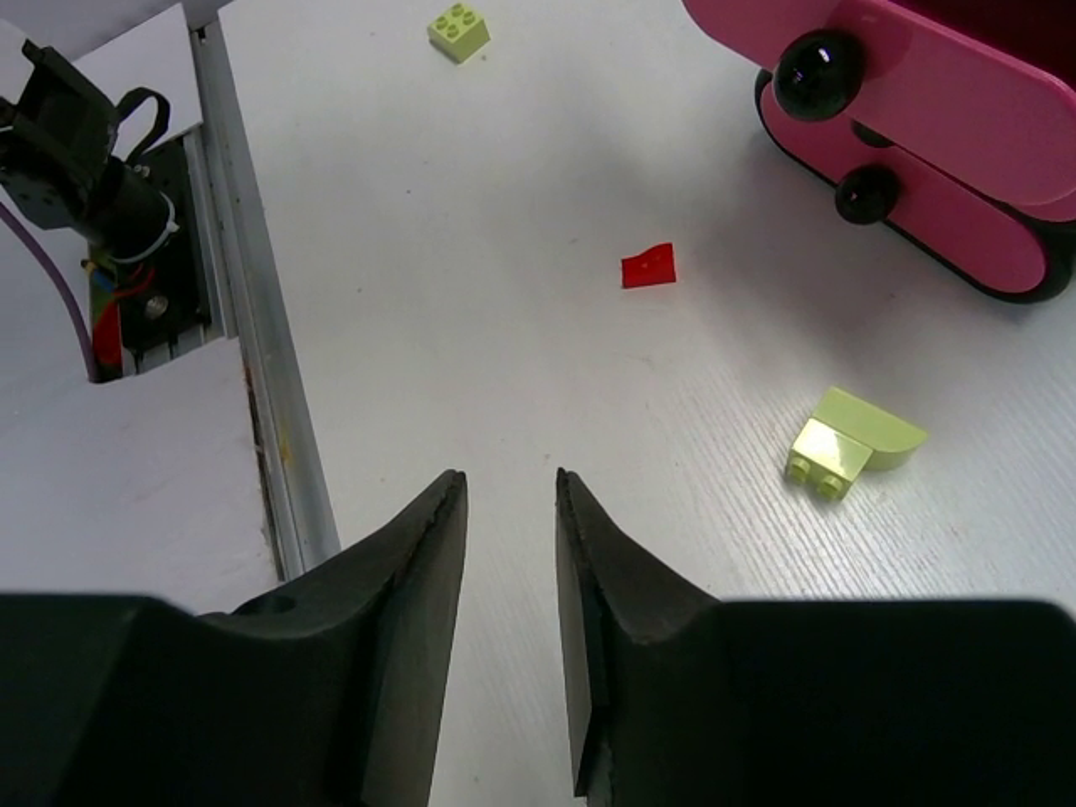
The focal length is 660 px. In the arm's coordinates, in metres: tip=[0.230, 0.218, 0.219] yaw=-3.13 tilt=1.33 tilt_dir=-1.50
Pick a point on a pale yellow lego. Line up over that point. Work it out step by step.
Pale yellow lego: pixel (849, 436)
Going straight down, the gripper lands at: (625, 612)
Error right in the picture ≈ 0.112 m
Error up in the picture ≈ 0.071 m
Picture right, in the arm's axes = (cos(yaw), sin(yaw)) = (cos(-3.13), sin(-3.13)) = (-1.000, -0.012)
Picture up, in the arm's axes = (-sin(yaw), cos(yaw)) = (0.012, -1.000)
Move = error right · picture right + error up · picture up = 0.112 · (-1.000, -0.012) + 0.071 · (0.012, -1.000) = (-0.111, -0.072) m
Goal = tip + move = (0.230, 0.218) + (-0.111, -0.072) = (0.119, 0.146) m
Distance to move = √((-0.111)² + (-0.072)²) = 0.132 m
Lined up before the move (within 0.02 m)? 0.132 ≥ 0.02, so no
